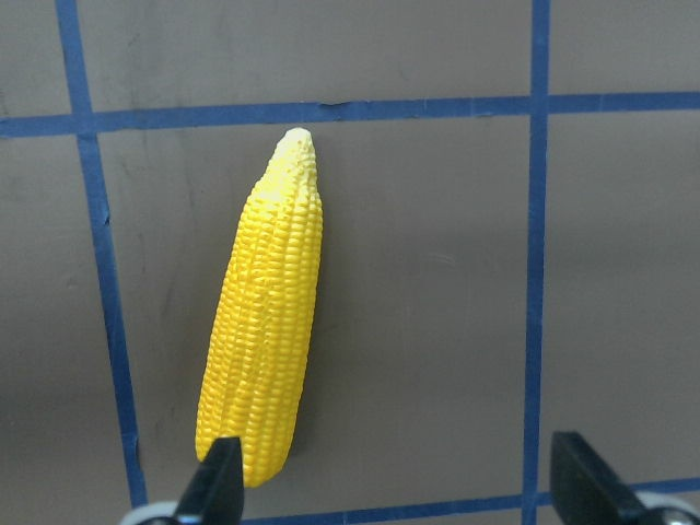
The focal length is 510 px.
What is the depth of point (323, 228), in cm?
28.7
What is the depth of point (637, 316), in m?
0.309
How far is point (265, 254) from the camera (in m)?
0.250
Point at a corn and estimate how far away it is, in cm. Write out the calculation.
Position in the image: (260, 333)
Endpoints: (220, 297), (311, 314)
Size in pixels = √((311 − 220)² + (314 − 297)²) = 93 px
True size ≈ 4.9 cm
Distance from the camera = focal length × true size ÷ size in pixels = 510 × 4.9 ÷ 93 = 26.9 cm
